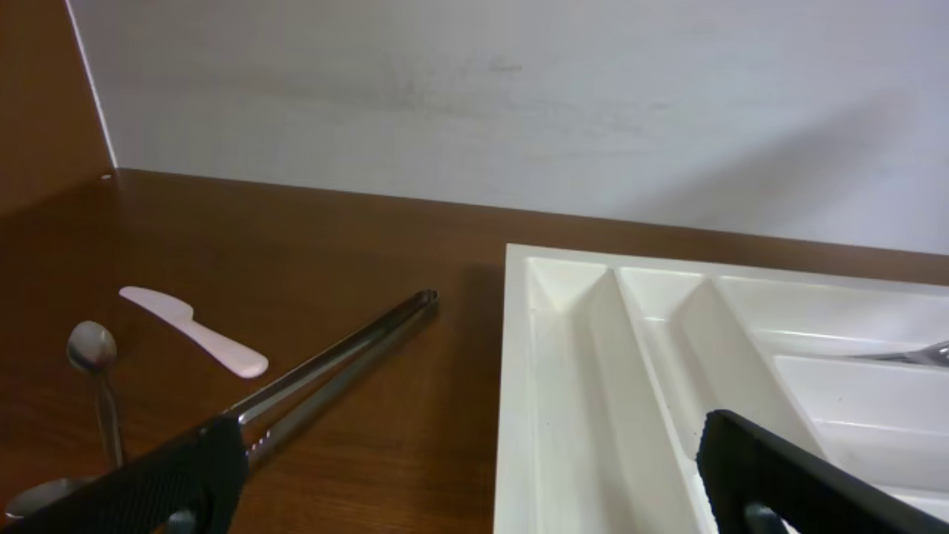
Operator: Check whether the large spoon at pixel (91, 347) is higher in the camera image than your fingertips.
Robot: Yes.
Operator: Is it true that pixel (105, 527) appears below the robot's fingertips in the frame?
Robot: Yes.
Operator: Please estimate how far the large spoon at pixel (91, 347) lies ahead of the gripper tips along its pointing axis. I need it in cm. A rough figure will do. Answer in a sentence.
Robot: Along the gripper's pointing direction, the large spoon at pixel (91, 347) lies ahead of the fingertips by 20cm.
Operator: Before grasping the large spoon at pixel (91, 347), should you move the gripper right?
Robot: no
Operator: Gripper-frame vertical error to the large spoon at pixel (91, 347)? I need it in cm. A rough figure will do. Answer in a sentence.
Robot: The TCP, moving up or down in the tool frame to center on the large spoon at pixel (91, 347), needs to go 12cm down.
